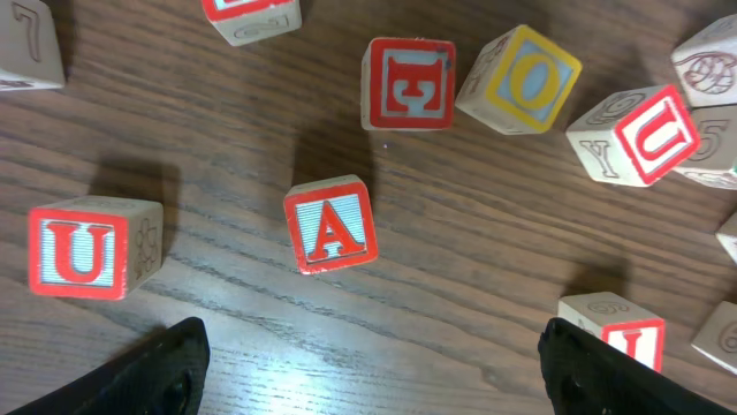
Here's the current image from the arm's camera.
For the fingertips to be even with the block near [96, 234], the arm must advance 1.4 inches.
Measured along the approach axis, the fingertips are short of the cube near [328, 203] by 1.9 inches.
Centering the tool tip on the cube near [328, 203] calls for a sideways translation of 0.6 inches to the left.
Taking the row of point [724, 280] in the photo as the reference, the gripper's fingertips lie below it.
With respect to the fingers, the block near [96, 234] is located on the left.
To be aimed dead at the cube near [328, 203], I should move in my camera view up.
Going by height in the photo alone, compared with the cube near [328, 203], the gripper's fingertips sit lower.
